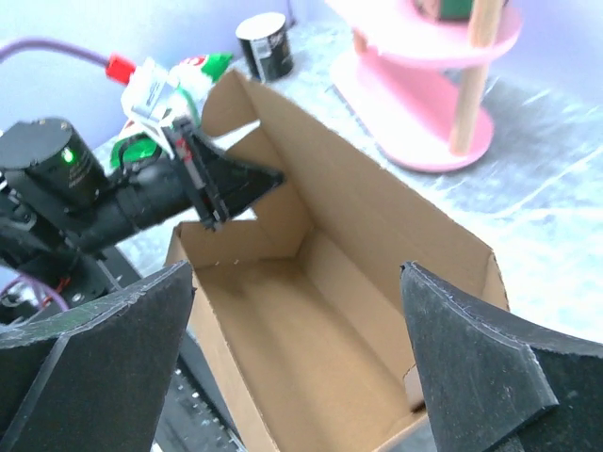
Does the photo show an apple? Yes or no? No
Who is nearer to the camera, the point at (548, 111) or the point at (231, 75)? The point at (231, 75)
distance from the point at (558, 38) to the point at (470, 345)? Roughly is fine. 724 mm
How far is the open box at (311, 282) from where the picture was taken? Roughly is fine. 476 mm
